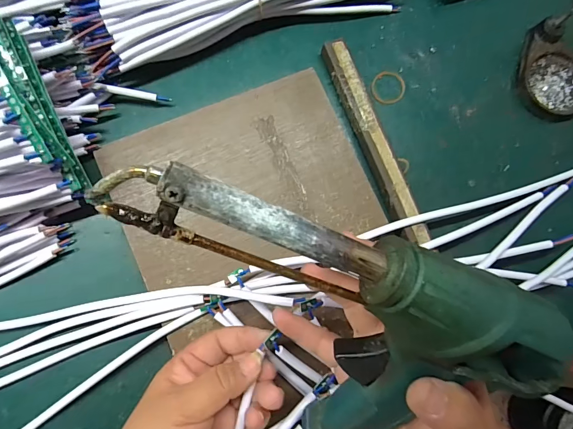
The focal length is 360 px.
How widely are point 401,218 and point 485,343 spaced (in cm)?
17.5

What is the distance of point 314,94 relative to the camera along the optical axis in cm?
31.6

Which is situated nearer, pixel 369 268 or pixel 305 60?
pixel 369 268

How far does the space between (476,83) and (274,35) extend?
194mm

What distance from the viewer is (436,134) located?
12.94 inches

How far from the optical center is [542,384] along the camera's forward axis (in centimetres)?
14.8

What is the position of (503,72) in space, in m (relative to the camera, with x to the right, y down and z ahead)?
(0.206, -0.136, 0.347)

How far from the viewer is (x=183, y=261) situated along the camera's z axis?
11.22 inches

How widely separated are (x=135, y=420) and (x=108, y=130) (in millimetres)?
220

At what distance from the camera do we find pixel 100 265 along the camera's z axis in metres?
0.295

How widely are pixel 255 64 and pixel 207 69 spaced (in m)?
0.043

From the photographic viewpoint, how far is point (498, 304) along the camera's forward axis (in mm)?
136

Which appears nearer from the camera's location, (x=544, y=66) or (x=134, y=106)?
(x=134, y=106)

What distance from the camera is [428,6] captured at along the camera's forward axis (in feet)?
1.150

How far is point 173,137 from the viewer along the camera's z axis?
298mm

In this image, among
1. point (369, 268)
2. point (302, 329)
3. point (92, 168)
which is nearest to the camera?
point (369, 268)

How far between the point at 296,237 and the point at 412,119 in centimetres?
25.4

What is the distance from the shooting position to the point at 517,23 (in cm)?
36.1

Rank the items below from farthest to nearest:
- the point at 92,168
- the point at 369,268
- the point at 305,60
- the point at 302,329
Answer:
1. the point at 305,60
2. the point at 92,168
3. the point at 302,329
4. the point at 369,268

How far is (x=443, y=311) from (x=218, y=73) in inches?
10.86

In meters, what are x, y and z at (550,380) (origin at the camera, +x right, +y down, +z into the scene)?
(0.105, 0.066, 0.146)

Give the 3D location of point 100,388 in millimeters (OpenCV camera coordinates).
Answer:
(-142, 133, 270)

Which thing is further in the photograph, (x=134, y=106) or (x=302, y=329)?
(x=134, y=106)
